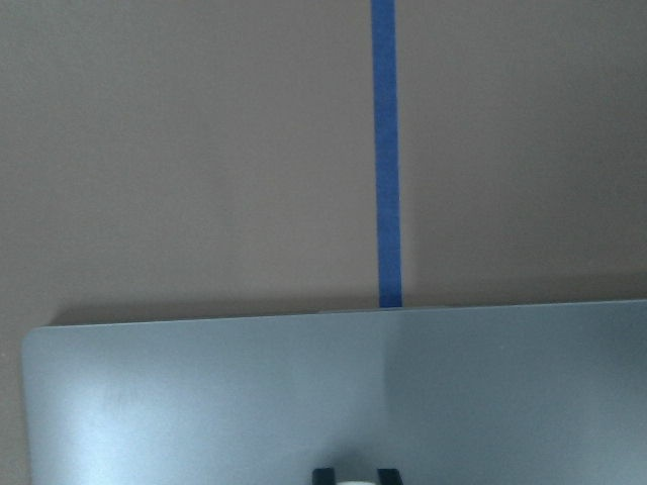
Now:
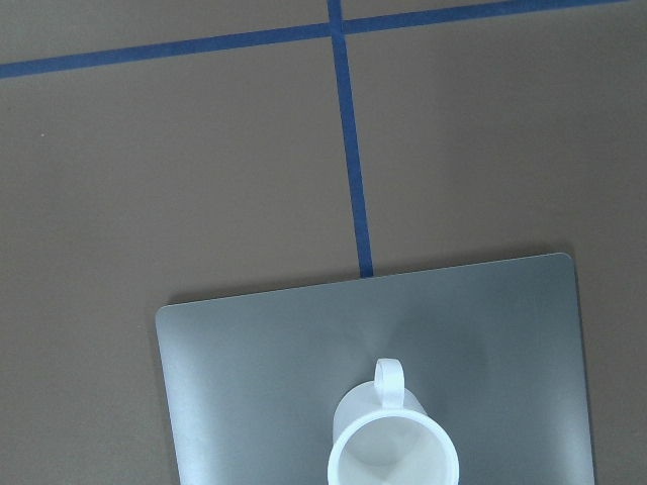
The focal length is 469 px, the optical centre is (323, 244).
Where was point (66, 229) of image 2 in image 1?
out of view
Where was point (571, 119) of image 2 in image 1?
out of view
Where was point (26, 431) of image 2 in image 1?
out of view
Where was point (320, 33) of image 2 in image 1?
out of view
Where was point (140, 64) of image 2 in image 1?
out of view
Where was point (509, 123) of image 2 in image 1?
out of view
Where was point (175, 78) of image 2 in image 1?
out of view
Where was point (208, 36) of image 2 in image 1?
out of view
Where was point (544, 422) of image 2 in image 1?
out of view
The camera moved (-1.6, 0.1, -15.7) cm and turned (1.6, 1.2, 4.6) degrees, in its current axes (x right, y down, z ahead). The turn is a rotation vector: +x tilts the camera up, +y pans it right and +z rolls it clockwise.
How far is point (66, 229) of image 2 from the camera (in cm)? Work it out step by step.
Match in image 1: out of view, so can't triangulate
Depth by eye ≈ 35.2 cm
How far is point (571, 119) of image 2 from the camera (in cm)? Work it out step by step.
Match in image 1: out of view, so can't triangulate
Depth by eye ≈ 35.1 cm
